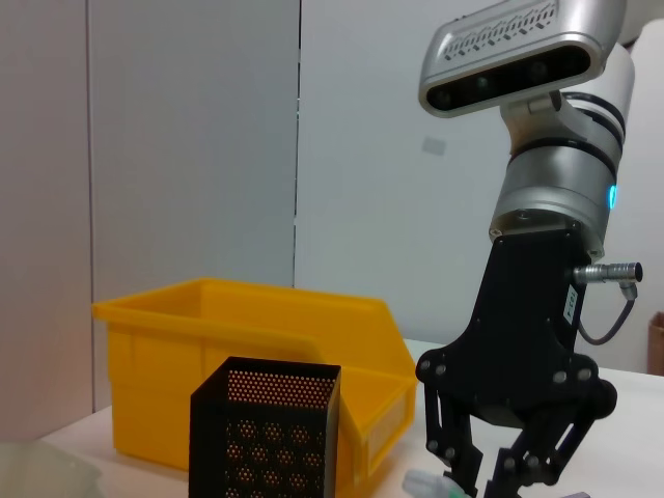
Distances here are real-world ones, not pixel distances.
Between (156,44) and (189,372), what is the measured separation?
342mm

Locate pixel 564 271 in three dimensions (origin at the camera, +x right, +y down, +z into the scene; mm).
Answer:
(115, 9, 303)

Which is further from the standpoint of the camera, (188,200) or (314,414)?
(188,200)

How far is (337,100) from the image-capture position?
35.41 inches

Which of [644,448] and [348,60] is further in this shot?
[348,60]

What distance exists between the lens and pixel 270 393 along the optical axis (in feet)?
1.284

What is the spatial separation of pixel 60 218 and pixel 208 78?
0.259 meters

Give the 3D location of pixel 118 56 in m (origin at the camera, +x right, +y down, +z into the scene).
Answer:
(-0.185, -0.176, 0.572)

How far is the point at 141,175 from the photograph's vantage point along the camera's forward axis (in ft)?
2.006

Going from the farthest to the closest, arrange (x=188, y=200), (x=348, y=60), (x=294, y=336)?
1. (x=348, y=60)
2. (x=188, y=200)
3. (x=294, y=336)

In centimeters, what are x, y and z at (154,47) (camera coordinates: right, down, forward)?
(-16.5, -19.8, 61.6)

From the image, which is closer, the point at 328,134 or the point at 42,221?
the point at 42,221

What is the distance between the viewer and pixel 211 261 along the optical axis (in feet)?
2.417

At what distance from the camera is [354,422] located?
396 millimetres

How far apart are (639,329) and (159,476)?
2496 millimetres

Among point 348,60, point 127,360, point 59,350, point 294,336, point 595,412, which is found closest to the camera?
point 595,412

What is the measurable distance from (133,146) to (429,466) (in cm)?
38.7

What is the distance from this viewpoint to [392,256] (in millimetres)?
895

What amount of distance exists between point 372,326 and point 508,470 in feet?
0.829

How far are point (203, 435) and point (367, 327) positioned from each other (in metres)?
0.225

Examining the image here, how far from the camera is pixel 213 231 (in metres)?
0.735

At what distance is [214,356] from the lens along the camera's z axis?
1.436 ft

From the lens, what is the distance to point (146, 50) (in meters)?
0.607
